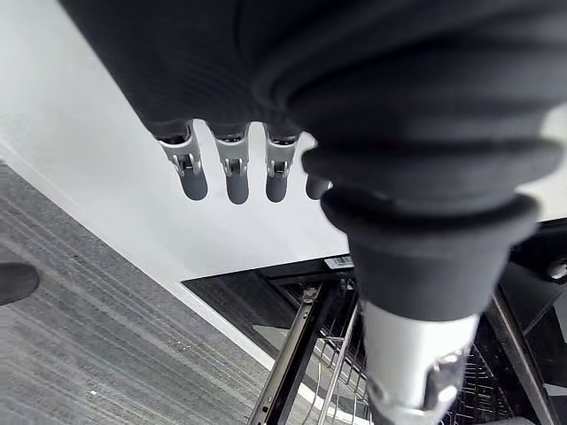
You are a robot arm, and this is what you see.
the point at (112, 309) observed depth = 539 mm.
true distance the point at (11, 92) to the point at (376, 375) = 463 mm.
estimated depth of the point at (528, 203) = 56 mm.
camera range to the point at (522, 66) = 38 mm.
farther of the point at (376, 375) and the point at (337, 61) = The point at (376, 375).
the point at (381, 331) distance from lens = 65 mm.
